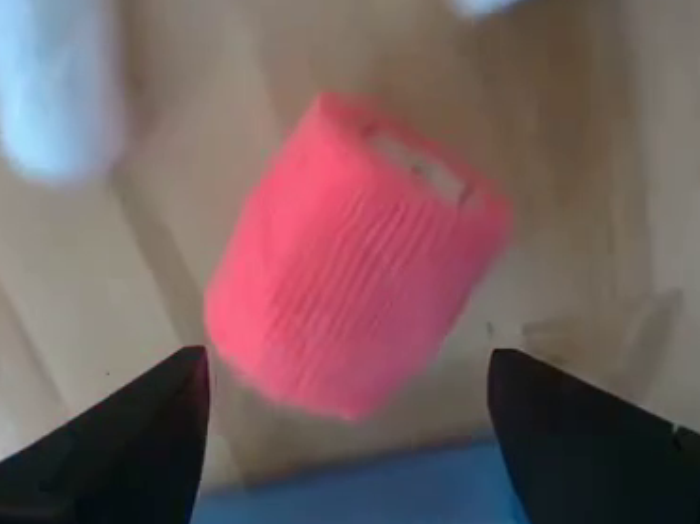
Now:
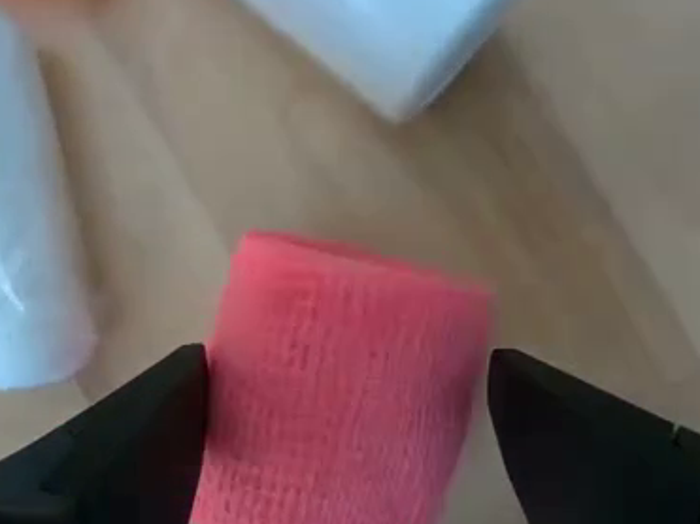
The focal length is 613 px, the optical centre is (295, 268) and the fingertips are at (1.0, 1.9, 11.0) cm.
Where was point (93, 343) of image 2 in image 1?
[128, 148]
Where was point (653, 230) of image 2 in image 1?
[668, 166]
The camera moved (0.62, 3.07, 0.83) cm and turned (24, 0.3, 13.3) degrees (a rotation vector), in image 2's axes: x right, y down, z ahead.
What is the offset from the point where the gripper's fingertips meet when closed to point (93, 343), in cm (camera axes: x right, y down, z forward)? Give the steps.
Same point in image 1: (128, 148)
Lens distortion: small
With the camera's turn undone = (128, 148) rotated by (-24, -0.3, -13.3) degrees = (128, 450)
Disparity in y = 450 − 343 = 107 px
Pixels from centre = 450 − 268 = 182 px
Depth = (focal length × move down − pixels from centre × move ahead) / disparity = (613 × 3.07 − 182 × 0.83) / 107 = (1881.91 − 151.06) / 107 = 1730.85 / 107 = 16.2 cm
Right of the camera = (x − centre x) × depth / focal length = (93 − 295) × 16.2 / 613 = -5.3 cm
Down from the camera = (y − centre y) × depth / focal length = (343 − 268) × 16.2 / 613 = 2.0 cm
Offset = (right, down, depth) − fingertips = (-5.3, 2.0, 16.2) − (1.0, 1.9, 11.0) = (-6.3, 0.1, 5.2) cm
Would the fingertips close on that exact spot? no
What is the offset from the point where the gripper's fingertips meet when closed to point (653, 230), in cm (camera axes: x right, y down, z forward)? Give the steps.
Same point in image 1: (668, 166)
Lens distortion: small
With the camera's turn undone = (668, 166) rotated by (-24, -0.3, -13.3) degrees = (657, 341)
Disparity in y = 341 − 230 = 111 px
Pixels from centre = 341 − 268 = 73 px
Depth = (focal length × move down − pixels from centre × move ahead) / disparity = (613 × 3.07 − 73 × 0.83) / 111 = (1881.91 − 60.59) / 111 = 1821.32 / 111 = 16.4 cm
Right of the camera = (x − centre x) × depth / focal length = (653 − 295) × 16.4 / 613 = 9.6 cm
Down from the camera = (y − centre y) × depth / focal length = (230 − 268) × 16.4 / 613 = -1.0 cm
Offset = (right, down, depth) − fingertips = (9.6, -1.0, 16.4) − (1.0, 1.9, 11.0) = (8.6, -2.9, 5.4) cm
Would the fingertips close on that exact spot? no
